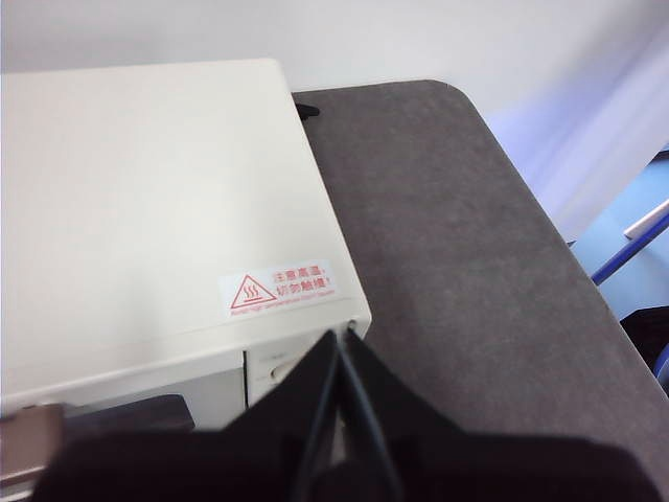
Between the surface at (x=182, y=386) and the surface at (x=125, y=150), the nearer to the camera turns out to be the surface at (x=182, y=386).
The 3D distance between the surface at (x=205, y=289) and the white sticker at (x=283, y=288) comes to 37 mm.
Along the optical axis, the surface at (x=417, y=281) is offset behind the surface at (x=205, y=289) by 262 mm.
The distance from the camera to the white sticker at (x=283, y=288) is 234 mm.
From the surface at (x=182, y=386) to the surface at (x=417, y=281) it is 302 mm.
